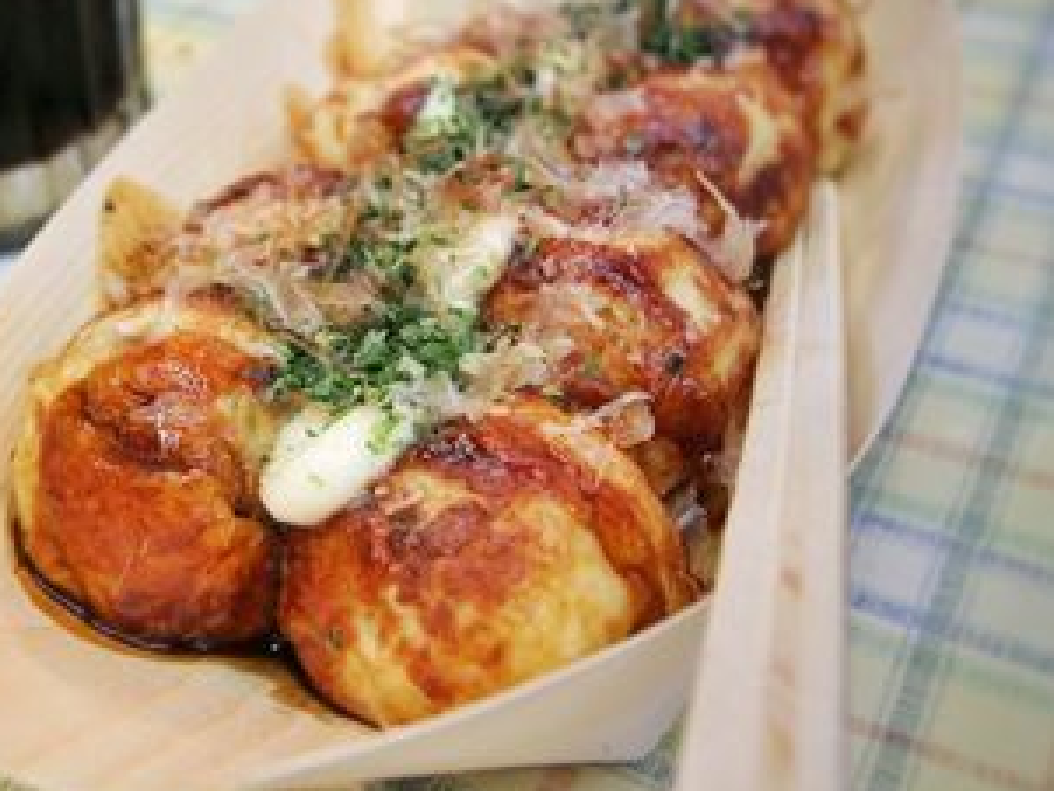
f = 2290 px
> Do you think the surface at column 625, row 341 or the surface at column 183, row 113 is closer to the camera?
I'd say the surface at column 625, row 341.
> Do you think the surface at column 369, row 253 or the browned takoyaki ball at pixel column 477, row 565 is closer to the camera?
I'd say the browned takoyaki ball at pixel column 477, row 565.
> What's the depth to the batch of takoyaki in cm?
About 27.1 centimeters from the camera.
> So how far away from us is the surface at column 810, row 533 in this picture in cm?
Roughly 23.9 centimeters from the viewpoint.
